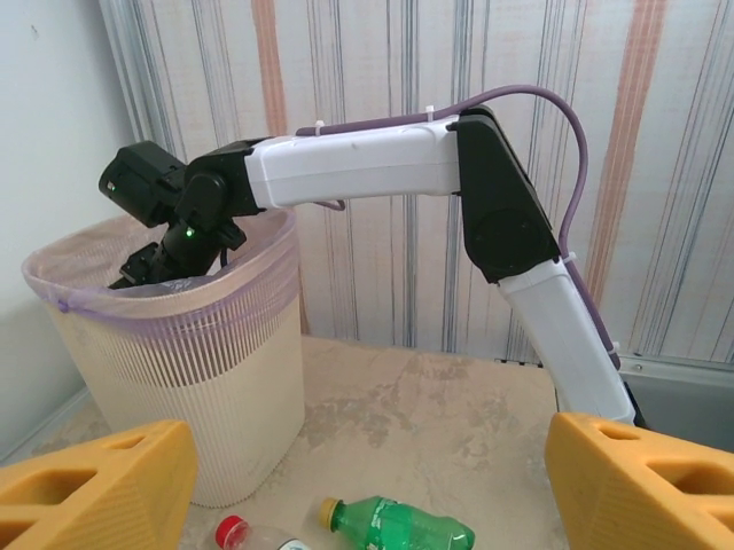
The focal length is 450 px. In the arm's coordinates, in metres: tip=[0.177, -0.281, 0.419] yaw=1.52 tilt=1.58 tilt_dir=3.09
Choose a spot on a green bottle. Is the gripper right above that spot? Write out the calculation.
Green bottle: at (397, 526)
Where the gripper would land: below the image
Error right in the image: about 0.012 m
Error up in the image: about 0.220 m
Image right, in the arm's axes = (cos(yaw), sin(yaw)) = (cos(1.52), sin(1.52)) = (0.051, 0.999)
Image up, in the arm's axes = (-sin(yaw), cos(yaw)) = (-0.999, 0.051)
Move = error right * image right + error up * image up = 0.012 * (0.051, 0.999) + 0.220 * (-0.999, 0.051) = (-0.219, 0.023) m
New position = tip + move = (0.177, -0.281) + (-0.219, 0.023) = (-0.042, -0.258) m
Distance to move = sqrt((-0.219)^2 + 0.023^2) = 0.220 m
Lined up (within 0.02 m)? 0.220 >= 0.02, so no
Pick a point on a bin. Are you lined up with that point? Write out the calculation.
Bin: at (172, 378)
Where the gripper would land: below the image
Error right in the image: about -0.194 m
Error up in the image: about 0.267 m
Image right, in the arm's axes = (cos(yaw), sin(yaw)) = (cos(1.52), sin(1.52)) = (0.051, 0.999)
Image up, in the arm's axes = (-sin(yaw), cos(yaw)) = (-0.999, 0.051)
Move = error right * image right + error up * image up = -0.194 * (0.051, 0.999) + 0.267 * (-0.999, 0.051) = (-0.277, -0.180) m
New position = tip + move = (0.177, -0.281) + (-0.277, -0.180) = (-0.100, -0.461) m
Distance to move = sqrt((-0.277)^2 + (-0.180)^2) = 0.330 m
Lined up (within 0.02 m)? 0.330 >= 0.02, so no
